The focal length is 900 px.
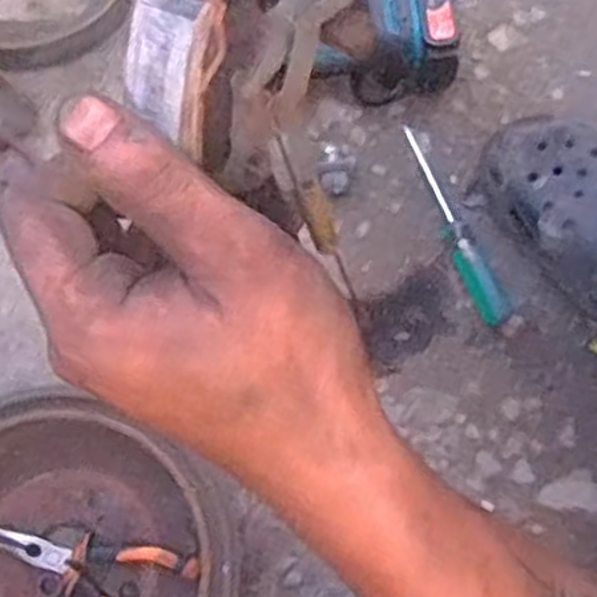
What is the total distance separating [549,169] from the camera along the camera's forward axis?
0.68 m

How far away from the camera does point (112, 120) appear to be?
0.22 m

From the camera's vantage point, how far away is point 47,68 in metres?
0.75

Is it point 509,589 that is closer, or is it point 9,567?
point 509,589

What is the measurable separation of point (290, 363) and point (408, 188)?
52.2 centimetres

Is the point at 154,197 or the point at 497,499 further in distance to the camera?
the point at 497,499

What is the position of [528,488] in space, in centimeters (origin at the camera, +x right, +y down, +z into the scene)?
(17.3, 14.3, 68.0)

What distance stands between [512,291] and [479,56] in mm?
208

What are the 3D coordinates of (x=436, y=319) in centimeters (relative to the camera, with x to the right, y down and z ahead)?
(10.8, 1.7, 70.4)

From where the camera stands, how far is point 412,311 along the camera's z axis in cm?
70.6

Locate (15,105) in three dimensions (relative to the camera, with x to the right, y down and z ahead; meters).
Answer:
(-0.230, -0.156, 0.722)

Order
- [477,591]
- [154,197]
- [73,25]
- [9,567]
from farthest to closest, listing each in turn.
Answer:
1. [73,25]
2. [9,567]
3. [477,591]
4. [154,197]

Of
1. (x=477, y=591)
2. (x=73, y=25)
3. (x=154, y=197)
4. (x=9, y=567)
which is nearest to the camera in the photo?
(x=154, y=197)

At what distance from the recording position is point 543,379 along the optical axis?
0.70m

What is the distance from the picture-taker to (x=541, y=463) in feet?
2.25

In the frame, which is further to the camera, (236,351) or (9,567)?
(9,567)

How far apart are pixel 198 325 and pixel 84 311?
0.095 ft

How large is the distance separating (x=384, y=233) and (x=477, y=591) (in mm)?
483

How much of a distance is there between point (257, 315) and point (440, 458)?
482 mm

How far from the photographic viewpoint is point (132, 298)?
0.23 meters

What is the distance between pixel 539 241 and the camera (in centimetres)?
70.3

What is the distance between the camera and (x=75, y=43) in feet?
2.43

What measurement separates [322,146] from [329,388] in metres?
0.51
